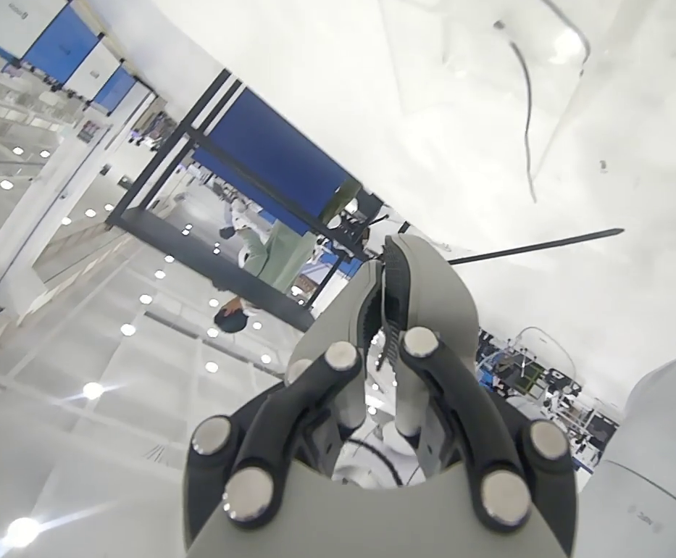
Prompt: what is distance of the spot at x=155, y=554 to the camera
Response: 360.4 centimeters

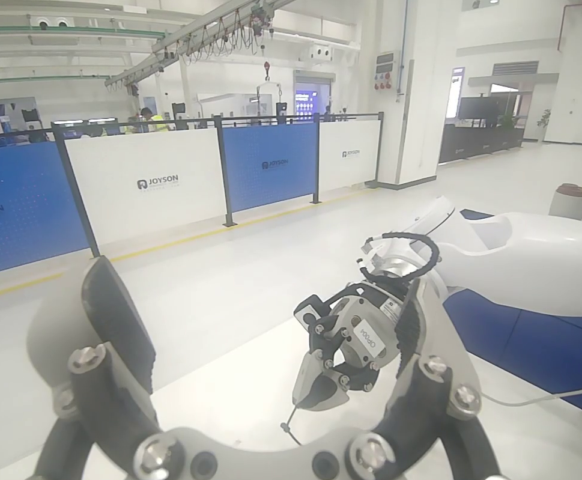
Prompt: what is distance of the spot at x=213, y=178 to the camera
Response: 320.1 centimeters

